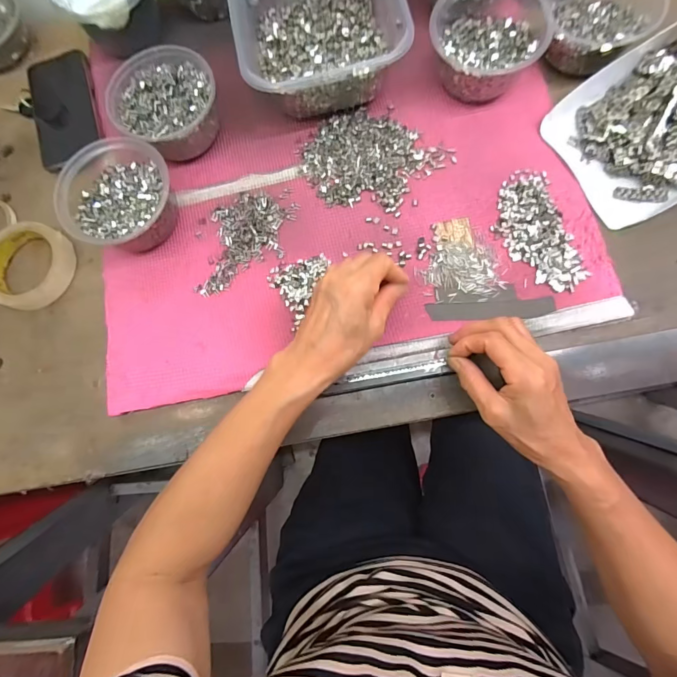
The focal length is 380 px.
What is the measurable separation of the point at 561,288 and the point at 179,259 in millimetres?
401

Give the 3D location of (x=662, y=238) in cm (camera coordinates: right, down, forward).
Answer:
(32.9, -10.1, 38.7)

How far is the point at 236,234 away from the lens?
417 mm

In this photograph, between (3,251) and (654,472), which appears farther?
(654,472)

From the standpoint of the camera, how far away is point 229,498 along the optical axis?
0.301 metres

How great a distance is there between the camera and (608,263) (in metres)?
0.378

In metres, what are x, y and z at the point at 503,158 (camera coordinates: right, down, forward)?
(0.178, -0.194, 0.412)

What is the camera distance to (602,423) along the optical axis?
0.619m

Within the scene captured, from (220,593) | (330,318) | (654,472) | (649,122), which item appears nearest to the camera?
(330,318)

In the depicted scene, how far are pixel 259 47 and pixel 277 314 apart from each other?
1.011 feet

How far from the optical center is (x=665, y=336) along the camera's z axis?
0.365 metres

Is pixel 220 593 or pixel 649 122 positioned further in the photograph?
pixel 220 593

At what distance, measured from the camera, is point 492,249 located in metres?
0.392

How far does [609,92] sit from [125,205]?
0.529 metres

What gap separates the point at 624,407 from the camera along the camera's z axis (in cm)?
101.3

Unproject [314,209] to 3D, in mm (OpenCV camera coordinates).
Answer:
(-27, -142, 420)

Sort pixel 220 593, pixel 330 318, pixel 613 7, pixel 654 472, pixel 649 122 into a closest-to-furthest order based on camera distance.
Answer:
pixel 330 318
pixel 649 122
pixel 613 7
pixel 654 472
pixel 220 593

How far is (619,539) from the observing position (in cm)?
29.3

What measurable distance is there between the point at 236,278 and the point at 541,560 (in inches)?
19.00

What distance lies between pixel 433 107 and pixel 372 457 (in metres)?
0.468

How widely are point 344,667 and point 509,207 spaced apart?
42.2 cm

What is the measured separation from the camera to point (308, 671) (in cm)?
25.4
